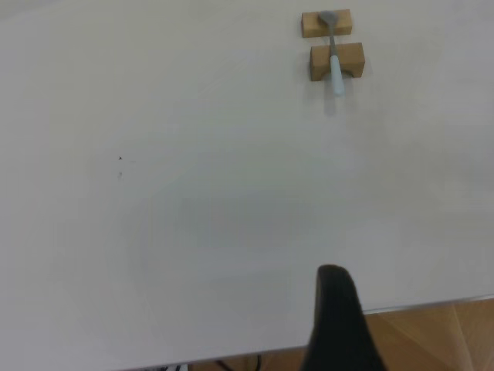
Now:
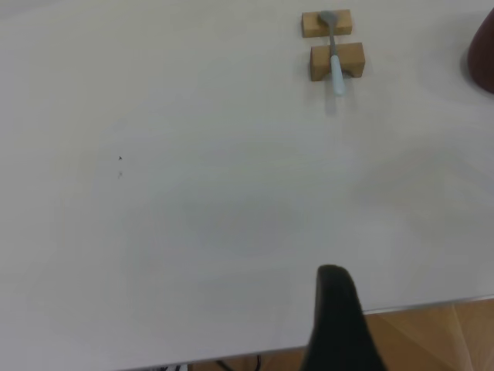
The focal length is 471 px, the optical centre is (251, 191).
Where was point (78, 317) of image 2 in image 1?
[78, 317]
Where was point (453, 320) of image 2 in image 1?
[453, 320]
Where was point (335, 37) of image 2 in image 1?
[335, 37]
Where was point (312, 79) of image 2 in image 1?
[311, 79]
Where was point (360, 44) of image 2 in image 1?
[359, 44]
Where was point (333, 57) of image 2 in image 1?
[333, 57]
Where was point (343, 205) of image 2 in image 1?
[344, 205]
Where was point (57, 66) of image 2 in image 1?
[57, 66]
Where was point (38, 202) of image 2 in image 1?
[38, 202]
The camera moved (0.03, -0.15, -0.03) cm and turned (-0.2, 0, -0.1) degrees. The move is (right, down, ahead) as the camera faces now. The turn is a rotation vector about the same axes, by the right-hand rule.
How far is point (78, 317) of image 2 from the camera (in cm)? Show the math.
Match in image 1: (78, 317)
Lens distortion: small
Without the rotation = (78, 317) rotated by (0.2, 0, 0.1) degrees = (78, 315)
Disparity in y = 315 - 317 = -2 px, too small to triangulate
Depth by eye: about 47.4 cm
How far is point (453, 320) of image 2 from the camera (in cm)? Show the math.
Match in image 1: (453, 320)
Lens distortion: small
Without the rotation = (453, 320) rotated by (0.2, 0, 0.1) degrees = (453, 319)
Disparity in y = 319 - 320 = -1 px, too small to triangulate
Depth by eye: about 136.8 cm
